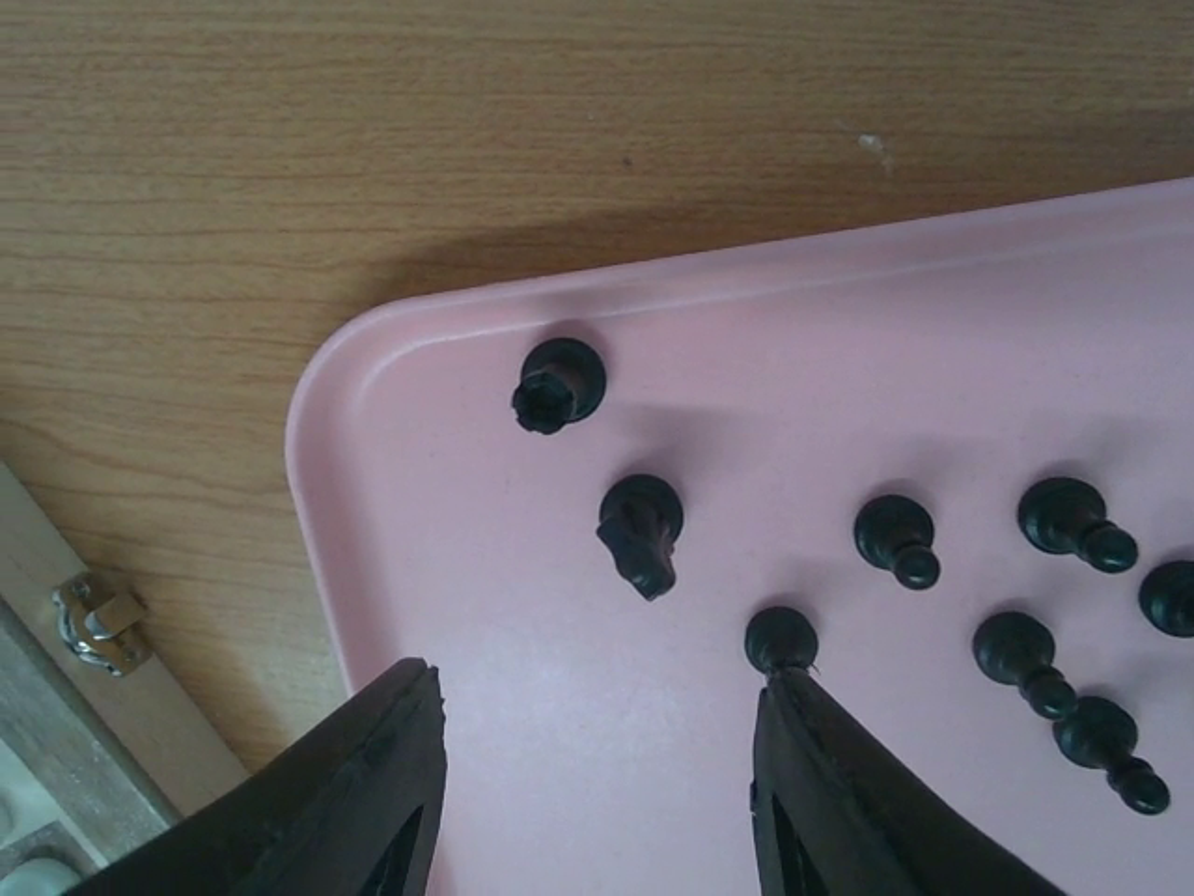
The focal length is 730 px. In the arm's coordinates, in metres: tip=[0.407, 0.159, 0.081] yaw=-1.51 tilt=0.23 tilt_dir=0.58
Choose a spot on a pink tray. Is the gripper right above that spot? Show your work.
Pink tray: at (956, 359)
Going straight down, the gripper lands at: (631, 586)
Gap right in the picture ≈ 0.061 m
Gap up in the picture ≈ 0.037 m
Picture right, in the arm's axes = (cos(yaw), sin(yaw)) = (cos(-1.51), sin(-1.51)) = (0.061, -0.998)
Picture up, in the arm's axes = (-sin(yaw), cos(yaw)) = (0.998, 0.061)
Move = gap right × picture right + gap up × picture up = 0.061 × (0.061, -0.998) + 0.037 × (0.998, 0.061) = (0.041, -0.059) m
New position = tip + move = (0.407, 0.159) + (0.041, -0.059) = (0.448, 0.100) m
Distance to move = √(0.041² + (-0.059)²) = 0.072 m
Lined up (within 0.02 m)? 0.072 ≥ 0.02, so no
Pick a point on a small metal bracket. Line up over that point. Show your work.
Small metal bracket: at (97, 615)
Going straight down, the gripper lands at: (631, 586)
Gap right in the picture ≈ -0.129 m
Gap up in the picture ≈ -0.025 m
Picture right, in the arm's axes = (cos(yaw), sin(yaw)) = (cos(-1.51), sin(-1.51)) = (0.061, -0.998)
Picture up, in the arm's axes = (-sin(yaw), cos(yaw)) = (0.998, 0.061)
Move = gap right × picture right + gap up × picture up = -0.129 × (0.061, -0.998) + (-0.025) × (0.998, 0.061) = (-0.033, 0.127) m
New position = tip + move = (0.407, 0.159) + (-0.033, 0.127) = (0.374, 0.286) m
Distance to move = √((-0.033)² + 0.127²) = 0.131 m
Lined up to begin with (within 0.02 m)? 0.131 ≥ 0.02, so no
